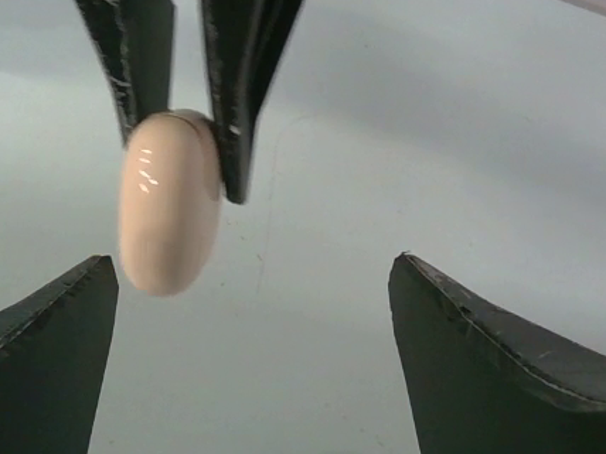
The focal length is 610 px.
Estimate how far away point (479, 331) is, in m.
0.095
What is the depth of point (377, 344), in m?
0.456
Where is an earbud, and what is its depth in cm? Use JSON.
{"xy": [172, 197], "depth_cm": 16.2}
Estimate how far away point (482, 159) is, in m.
0.544
